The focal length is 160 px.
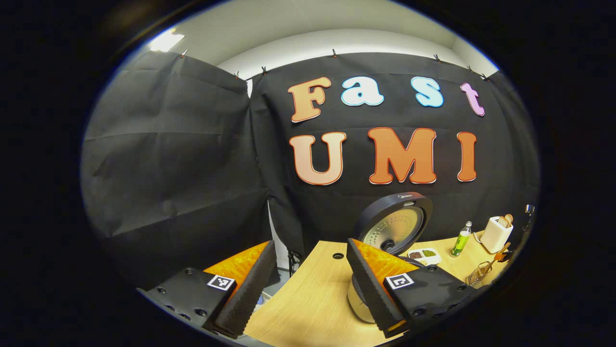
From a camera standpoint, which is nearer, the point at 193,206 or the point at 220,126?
the point at 193,206

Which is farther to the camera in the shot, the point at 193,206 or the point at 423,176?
the point at 423,176

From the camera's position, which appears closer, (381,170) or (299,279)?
(299,279)

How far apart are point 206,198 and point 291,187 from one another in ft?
1.764

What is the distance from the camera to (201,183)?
59.4 cm

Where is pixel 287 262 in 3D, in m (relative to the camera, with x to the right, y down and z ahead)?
(-0.190, 0.871, 1.162)

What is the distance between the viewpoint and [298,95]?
848 millimetres

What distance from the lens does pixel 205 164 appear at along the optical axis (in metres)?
0.628

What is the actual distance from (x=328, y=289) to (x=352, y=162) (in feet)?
2.200

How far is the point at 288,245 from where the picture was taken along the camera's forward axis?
109.8 centimetres

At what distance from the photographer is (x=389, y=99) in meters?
0.644

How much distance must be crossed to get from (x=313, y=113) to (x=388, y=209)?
738mm

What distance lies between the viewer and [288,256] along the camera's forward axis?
1.137 m

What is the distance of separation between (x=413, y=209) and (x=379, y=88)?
743mm

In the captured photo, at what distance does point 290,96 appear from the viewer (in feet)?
2.853

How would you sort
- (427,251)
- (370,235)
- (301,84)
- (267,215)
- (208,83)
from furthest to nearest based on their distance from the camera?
(267,215) > (301,84) > (208,83) > (427,251) > (370,235)

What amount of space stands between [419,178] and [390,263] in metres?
0.732

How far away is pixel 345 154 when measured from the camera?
0.768 metres

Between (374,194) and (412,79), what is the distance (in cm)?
80.3

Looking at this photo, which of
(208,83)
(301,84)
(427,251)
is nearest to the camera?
(427,251)

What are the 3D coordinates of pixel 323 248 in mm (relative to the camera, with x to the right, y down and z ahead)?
(86, 460, 774)

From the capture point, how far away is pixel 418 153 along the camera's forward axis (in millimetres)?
614

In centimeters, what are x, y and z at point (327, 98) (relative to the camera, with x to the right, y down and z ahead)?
(11.3, -50.6, 78.0)
